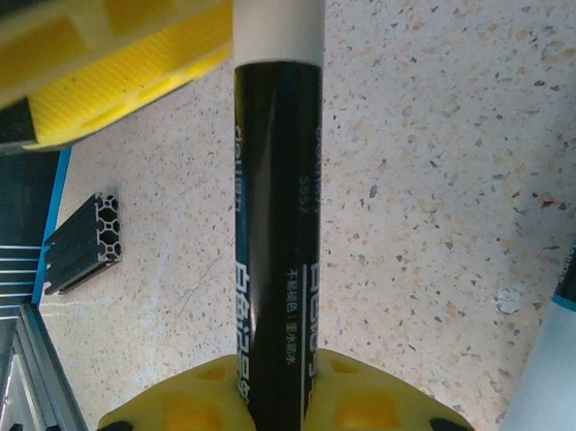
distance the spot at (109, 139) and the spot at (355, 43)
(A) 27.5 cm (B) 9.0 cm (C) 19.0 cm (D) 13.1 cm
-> (A)
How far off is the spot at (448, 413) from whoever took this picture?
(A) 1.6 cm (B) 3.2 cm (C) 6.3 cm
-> (C)
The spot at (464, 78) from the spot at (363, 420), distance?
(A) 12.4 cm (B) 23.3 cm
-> (A)
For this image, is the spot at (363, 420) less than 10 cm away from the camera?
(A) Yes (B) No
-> (A)
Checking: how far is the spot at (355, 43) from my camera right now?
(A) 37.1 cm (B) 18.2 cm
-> (B)
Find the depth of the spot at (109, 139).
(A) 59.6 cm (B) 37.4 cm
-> (B)
